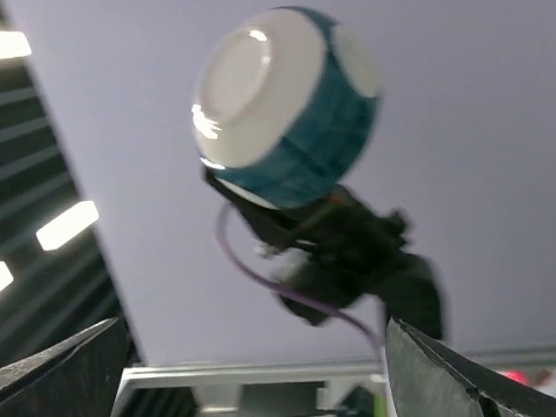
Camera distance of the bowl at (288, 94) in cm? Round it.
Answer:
23 cm
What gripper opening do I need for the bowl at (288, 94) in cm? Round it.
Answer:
10 cm
